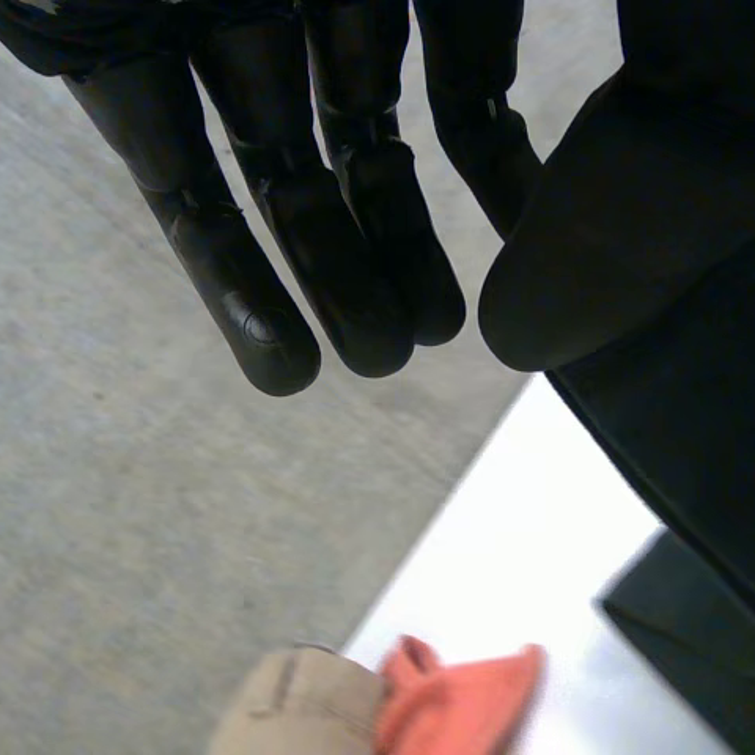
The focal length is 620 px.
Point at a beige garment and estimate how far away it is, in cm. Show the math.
Location: (307, 700)
Edges: (235, 701), (381, 701)
Span in the image = 381 - 235 = 146 px
True span ≈ 8.9 cm
Distance = focal length * true span / span in the image = 620 * 8.9 / 146 = 37.8 cm
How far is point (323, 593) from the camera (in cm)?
58.6
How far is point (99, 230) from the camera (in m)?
0.54
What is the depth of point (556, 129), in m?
0.72
